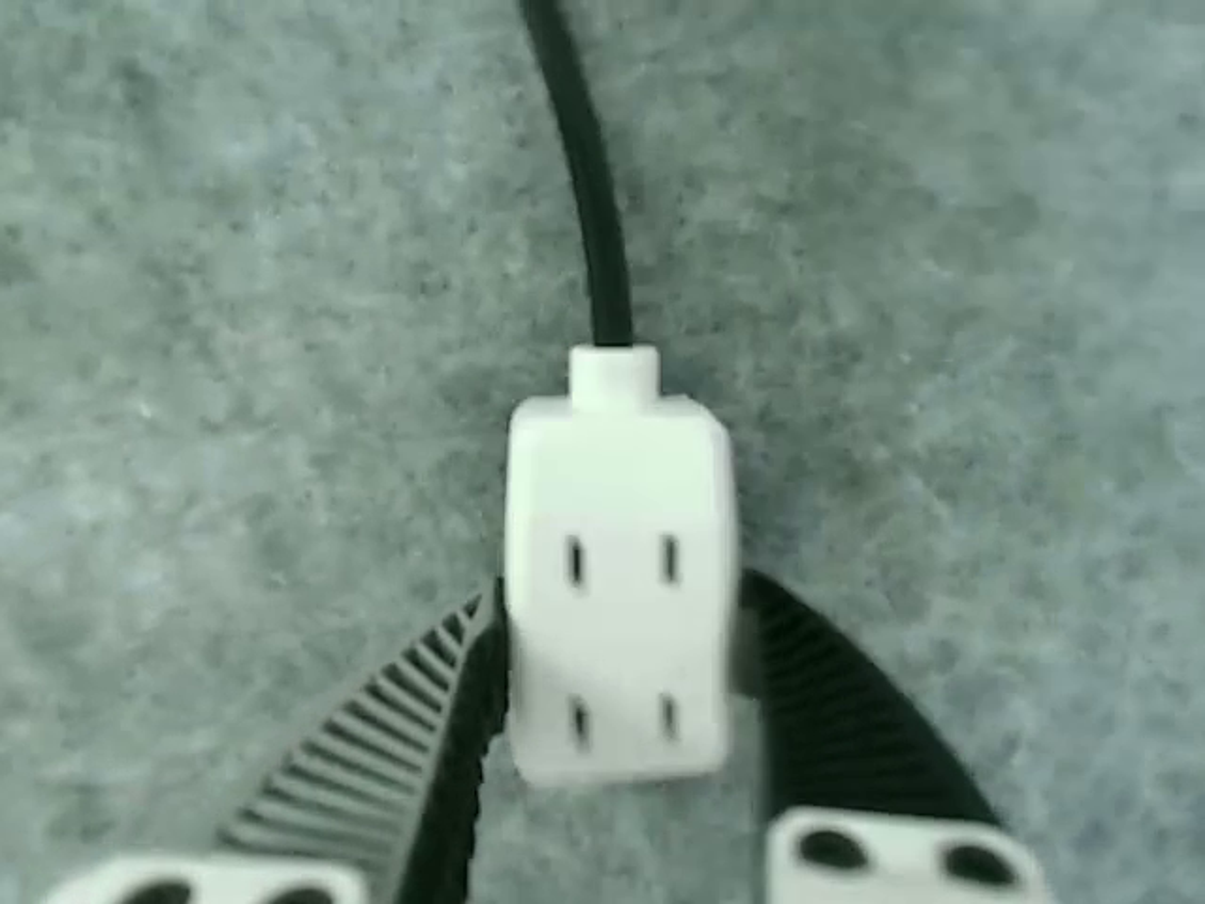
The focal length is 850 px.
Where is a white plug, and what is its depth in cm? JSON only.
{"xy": [622, 484], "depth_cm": 10.7}
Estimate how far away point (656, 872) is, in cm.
14.2
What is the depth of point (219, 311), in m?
0.113
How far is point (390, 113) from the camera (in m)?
0.111
